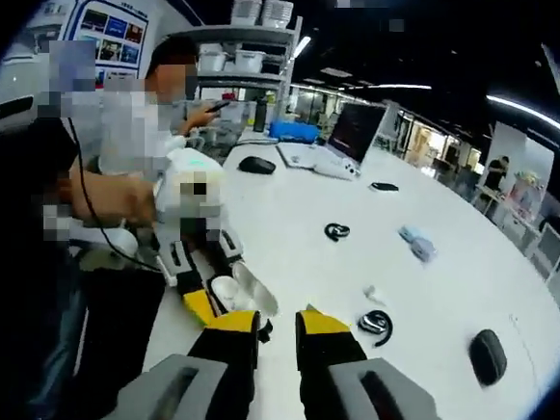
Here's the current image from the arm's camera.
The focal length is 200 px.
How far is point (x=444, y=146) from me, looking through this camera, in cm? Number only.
424.3
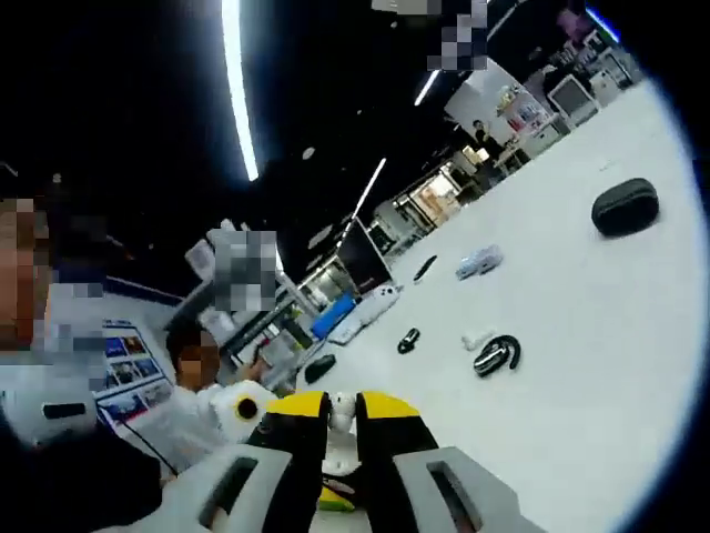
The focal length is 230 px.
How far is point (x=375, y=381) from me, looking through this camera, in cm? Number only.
30.2
